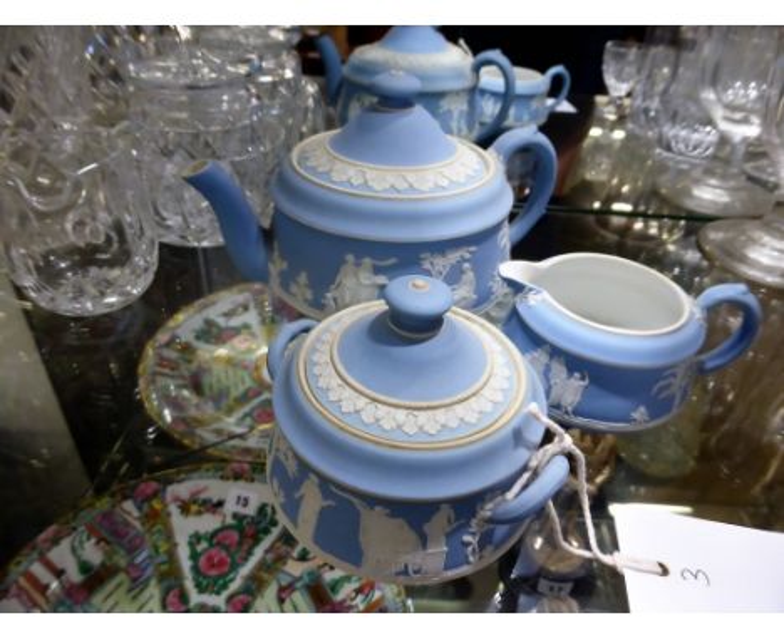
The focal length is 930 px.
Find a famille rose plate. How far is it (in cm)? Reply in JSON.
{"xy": [215, 374], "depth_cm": 57.9}
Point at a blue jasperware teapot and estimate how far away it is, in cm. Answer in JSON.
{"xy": [382, 210], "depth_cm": 47.8}
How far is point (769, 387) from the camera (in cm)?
58.5
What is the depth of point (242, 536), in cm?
51.1
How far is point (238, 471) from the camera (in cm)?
51.6
